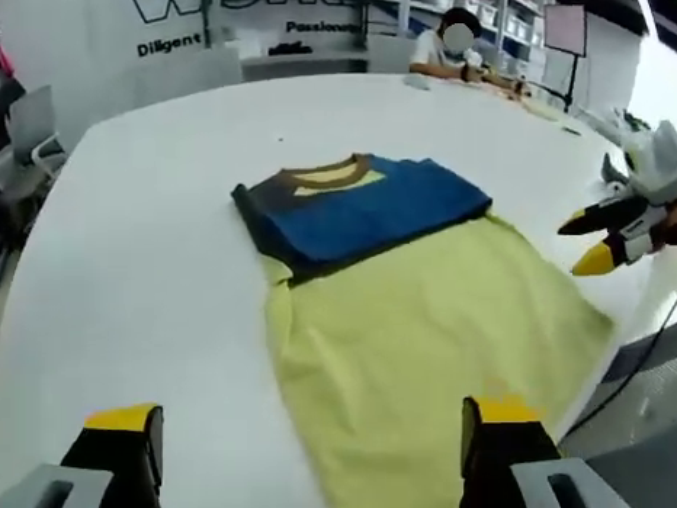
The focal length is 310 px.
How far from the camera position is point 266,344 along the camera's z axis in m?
0.237

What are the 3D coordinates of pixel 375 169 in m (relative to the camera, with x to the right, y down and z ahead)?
(0.058, -0.129, 0.458)

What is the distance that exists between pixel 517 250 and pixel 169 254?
41.9 centimetres

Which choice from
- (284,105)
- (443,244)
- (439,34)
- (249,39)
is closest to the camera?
(443,244)

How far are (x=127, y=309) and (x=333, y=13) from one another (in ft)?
10.231

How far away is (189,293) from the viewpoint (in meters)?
0.266

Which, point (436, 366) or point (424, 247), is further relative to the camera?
point (424, 247)

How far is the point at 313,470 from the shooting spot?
0.168m

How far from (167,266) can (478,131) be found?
0.747 meters

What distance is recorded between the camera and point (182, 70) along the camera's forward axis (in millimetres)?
905

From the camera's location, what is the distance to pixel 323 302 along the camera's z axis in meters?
0.271

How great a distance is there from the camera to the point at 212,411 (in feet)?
0.624

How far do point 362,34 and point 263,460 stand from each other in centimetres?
331.9

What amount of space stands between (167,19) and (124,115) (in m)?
1.792

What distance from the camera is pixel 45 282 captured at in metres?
0.252

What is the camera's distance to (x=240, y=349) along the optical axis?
0.232 meters

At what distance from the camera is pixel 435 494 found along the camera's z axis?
15.6 centimetres

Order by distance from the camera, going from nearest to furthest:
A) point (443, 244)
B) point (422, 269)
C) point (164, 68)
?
point (422, 269), point (443, 244), point (164, 68)

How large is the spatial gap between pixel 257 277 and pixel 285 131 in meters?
0.385

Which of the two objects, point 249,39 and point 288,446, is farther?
point 249,39

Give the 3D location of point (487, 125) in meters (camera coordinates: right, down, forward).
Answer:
(0.425, -0.358, 0.739)

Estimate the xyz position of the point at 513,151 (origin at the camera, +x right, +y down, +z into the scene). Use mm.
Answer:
(418, -241, 615)

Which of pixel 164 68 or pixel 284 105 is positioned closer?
pixel 284 105
